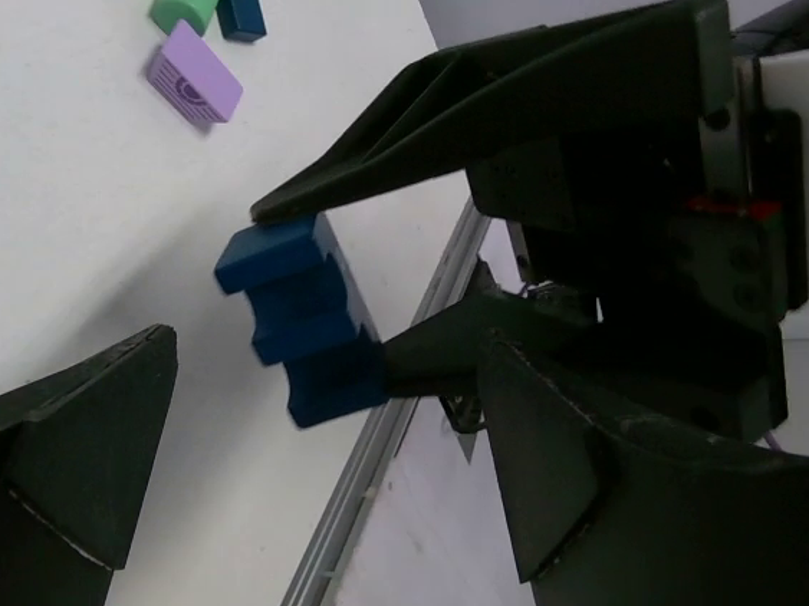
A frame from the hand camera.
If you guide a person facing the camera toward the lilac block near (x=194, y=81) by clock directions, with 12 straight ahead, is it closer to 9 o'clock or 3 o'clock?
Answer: 3 o'clock
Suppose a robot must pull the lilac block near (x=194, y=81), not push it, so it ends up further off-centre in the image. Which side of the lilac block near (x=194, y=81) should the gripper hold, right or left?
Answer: left
